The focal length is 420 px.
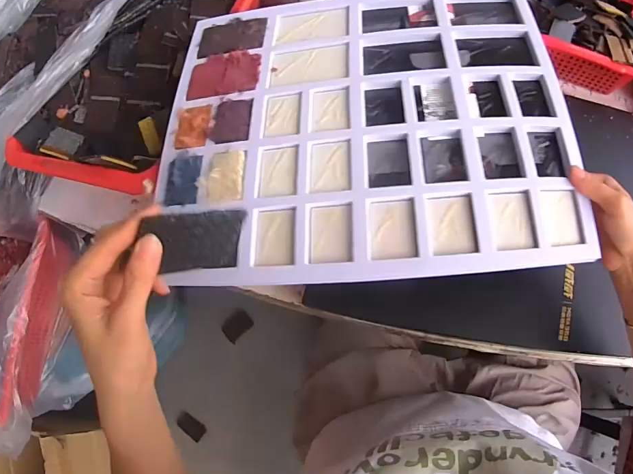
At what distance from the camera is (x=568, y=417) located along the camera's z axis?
50.0cm

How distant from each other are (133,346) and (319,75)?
31.8 cm

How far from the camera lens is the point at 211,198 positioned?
39.0 centimetres

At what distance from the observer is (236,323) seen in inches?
49.53

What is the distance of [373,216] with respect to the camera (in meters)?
0.351

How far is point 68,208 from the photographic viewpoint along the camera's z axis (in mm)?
607

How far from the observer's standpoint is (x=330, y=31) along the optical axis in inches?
17.11

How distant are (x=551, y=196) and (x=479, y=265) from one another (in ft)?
0.311

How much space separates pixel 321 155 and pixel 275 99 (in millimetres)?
89

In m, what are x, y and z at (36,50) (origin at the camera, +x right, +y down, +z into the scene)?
(-0.479, -0.285, 0.533)

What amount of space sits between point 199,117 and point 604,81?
575mm

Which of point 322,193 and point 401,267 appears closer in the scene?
point 401,267

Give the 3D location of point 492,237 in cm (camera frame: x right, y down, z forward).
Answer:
(14.3, 0.3, 32.4)

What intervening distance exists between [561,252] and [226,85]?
378 mm

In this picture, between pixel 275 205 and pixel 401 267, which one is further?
pixel 275 205

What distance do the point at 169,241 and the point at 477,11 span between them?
1.386 feet

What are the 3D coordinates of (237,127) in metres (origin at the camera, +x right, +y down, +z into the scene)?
(-0.081, -0.109, 0.410)

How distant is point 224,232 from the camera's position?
29.7 cm

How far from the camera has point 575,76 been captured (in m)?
0.514

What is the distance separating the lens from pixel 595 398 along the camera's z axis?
3.266ft
